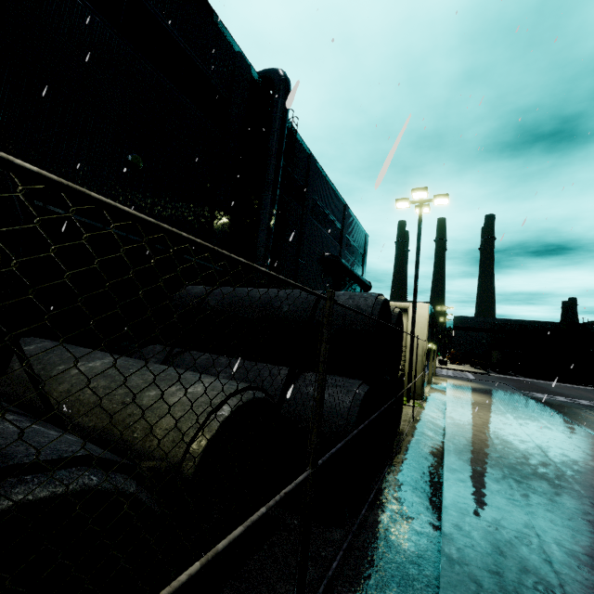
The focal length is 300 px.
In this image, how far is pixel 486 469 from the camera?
668 centimetres

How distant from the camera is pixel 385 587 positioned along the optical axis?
330 centimetres

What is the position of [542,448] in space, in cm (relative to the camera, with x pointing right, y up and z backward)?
(722, -446, -873)

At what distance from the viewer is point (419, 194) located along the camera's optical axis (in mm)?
14070

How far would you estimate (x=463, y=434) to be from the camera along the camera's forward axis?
9.26m

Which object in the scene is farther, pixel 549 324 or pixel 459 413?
pixel 549 324

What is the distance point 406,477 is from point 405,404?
795 cm

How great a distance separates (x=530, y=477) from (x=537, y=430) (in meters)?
6.04

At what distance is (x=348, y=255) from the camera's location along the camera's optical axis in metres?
29.5

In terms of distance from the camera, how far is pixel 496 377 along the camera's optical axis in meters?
40.6

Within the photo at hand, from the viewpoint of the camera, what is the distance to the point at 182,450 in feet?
9.08

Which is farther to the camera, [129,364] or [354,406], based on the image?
[354,406]

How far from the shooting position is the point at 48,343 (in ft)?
18.1

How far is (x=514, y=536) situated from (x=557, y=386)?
44066 millimetres

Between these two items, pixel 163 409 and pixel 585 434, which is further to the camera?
pixel 585 434

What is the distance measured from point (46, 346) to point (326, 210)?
70.0 ft

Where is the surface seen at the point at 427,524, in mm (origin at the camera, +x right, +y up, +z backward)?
(2067, -3611, -4707)

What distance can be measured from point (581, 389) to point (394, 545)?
156ft

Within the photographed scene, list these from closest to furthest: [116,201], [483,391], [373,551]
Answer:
[373,551] → [116,201] → [483,391]

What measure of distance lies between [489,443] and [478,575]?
643 cm

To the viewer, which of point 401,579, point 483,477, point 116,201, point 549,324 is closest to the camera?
point 401,579

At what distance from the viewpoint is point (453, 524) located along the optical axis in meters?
4.38

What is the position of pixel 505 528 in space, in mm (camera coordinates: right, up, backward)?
(3113, -3460, -4438)
